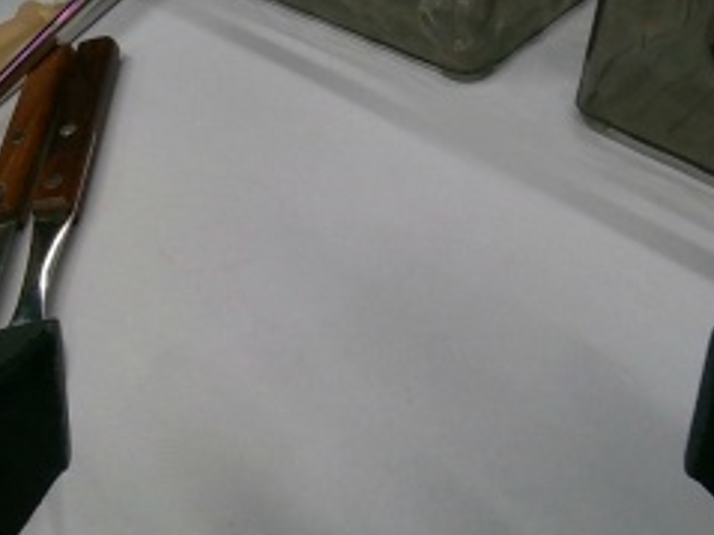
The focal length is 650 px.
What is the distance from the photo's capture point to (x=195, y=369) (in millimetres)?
161

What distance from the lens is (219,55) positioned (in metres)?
0.25

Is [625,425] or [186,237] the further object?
[186,237]

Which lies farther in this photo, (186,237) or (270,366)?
(186,237)

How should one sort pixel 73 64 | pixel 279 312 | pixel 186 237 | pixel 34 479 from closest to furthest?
1. pixel 34 479
2. pixel 279 312
3. pixel 186 237
4. pixel 73 64

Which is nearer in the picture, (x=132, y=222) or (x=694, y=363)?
(x=694, y=363)

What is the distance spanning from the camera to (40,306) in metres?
0.17

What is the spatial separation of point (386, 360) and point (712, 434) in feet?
0.27

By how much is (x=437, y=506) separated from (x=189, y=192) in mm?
123

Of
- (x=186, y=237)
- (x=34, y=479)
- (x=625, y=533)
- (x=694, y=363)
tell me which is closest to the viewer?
(x=34, y=479)

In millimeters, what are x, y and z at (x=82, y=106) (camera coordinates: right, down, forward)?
(-98, -57, 227)

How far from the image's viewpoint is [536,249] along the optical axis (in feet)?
0.57

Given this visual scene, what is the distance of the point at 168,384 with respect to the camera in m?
0.16

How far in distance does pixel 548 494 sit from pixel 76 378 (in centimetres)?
11.7

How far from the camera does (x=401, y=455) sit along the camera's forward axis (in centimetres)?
14.1

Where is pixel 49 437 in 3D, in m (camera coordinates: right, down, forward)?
(-0.042, 0.023, 0.085)

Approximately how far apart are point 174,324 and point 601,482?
109mm

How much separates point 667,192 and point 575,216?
27 mm

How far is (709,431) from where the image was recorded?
0.08m

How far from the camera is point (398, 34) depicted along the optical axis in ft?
0.77

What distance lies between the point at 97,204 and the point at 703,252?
0.17m

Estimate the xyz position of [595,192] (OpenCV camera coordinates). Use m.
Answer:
(0.066, -0.021, 0.187)

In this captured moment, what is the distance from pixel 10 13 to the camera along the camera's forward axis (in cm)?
30.1
